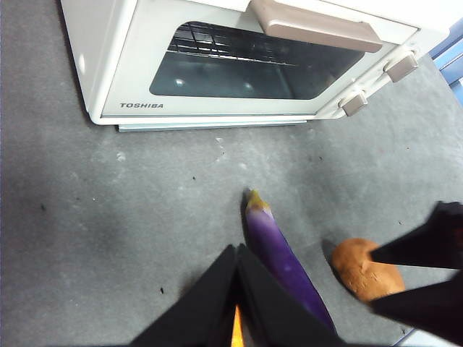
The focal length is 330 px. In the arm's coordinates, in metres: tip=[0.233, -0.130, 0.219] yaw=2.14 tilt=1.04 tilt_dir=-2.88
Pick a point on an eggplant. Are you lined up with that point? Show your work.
Eggplant: at (278, 249)
Going straight down, the gripper lands at: (127, 335)
Error right in the picture ≈ 0.127 m
Error up in the picture ≈ 0.082 m
Picture right, in the arm's axes = (cos(yaw), sin(yaw)) = (cos(2.14), sin(2.14)) = (-0.539, 0.842)
Picture up, in the arm's axes = (-sin(yaw), cos(yaw)) = (-0.842, -0.539)
Move = error right × picture right + error up × picture up = 0.127 × (-0.539, 0.842) + 0.082 × (-0.842, -0.539) = (-0.137, 0.063) m
Target = tip + move = (0.233, -0.130) + (-0.137, 0.063) = (0.096, -0.067) m
Distance to move = √((-0.137)² + 0.063²) = 0.151 m
Lined up (within 0.02 m)? 0.151 ≥ 0.02, so no
